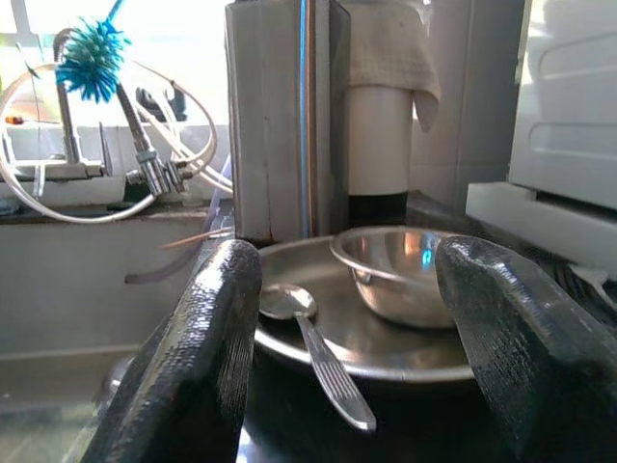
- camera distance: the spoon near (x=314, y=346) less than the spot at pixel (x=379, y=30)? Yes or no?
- Yes.
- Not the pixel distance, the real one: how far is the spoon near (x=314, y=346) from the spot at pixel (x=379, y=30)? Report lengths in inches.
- 16.6 in or so.
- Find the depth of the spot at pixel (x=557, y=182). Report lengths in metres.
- The depth is 0.438 m.
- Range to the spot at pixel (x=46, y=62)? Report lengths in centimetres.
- Its depth is about 58.3 cm.
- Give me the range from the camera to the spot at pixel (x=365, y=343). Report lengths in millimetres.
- Estimated at 223 mm.
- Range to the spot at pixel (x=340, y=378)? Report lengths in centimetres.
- The camera is 14.7 cm from the spot at pixel (x=340, y=378).
